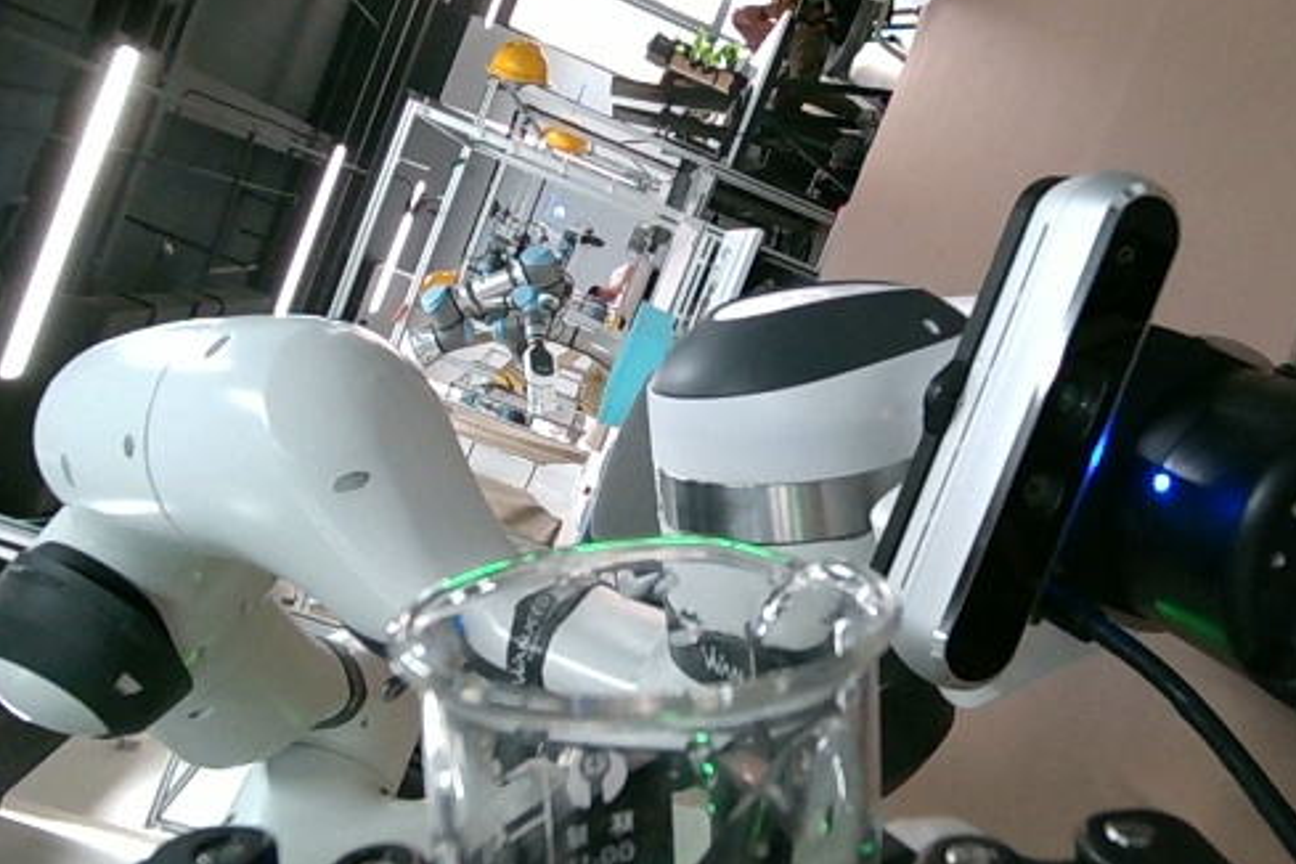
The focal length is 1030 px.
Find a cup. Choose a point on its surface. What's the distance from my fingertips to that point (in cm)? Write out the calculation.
Where the fingertips would meet: pixel (698, 759), depth ≈ 16.4 cm
Cup: pixel (650, 711), depth ≈ 9.4 cm
Forward = object depth − fingertip depth = 9.4 − 16.4 = -7.0 cm
Right of the fingertips ≈ 0.0 cm
Down from the fingertips ≈ -3.0 cm
Distance = √(forward² + right² + down²) = √((-7.0)² + 0.0² + (-3.0)²) = 7.6 cm
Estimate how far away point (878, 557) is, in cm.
19.7
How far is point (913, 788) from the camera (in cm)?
63.4
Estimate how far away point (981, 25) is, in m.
1.126
